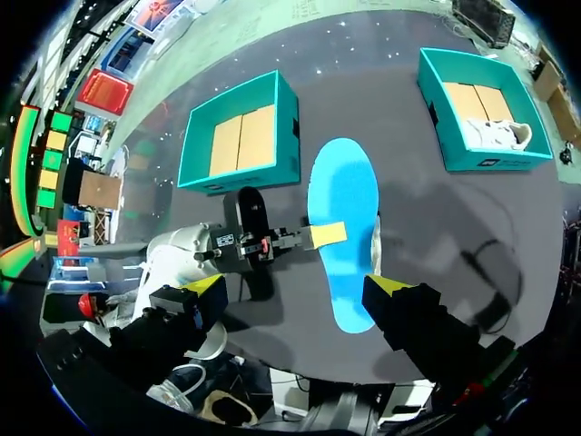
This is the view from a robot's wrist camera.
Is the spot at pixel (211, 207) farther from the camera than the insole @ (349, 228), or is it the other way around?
spot at pixel (211, 207)
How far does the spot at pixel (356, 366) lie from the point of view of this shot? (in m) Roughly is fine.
0.39
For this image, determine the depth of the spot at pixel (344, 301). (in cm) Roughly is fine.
22
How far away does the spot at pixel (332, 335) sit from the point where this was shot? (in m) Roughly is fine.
0.44
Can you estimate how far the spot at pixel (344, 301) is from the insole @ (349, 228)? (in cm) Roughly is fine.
9
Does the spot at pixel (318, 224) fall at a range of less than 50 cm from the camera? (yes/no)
yes
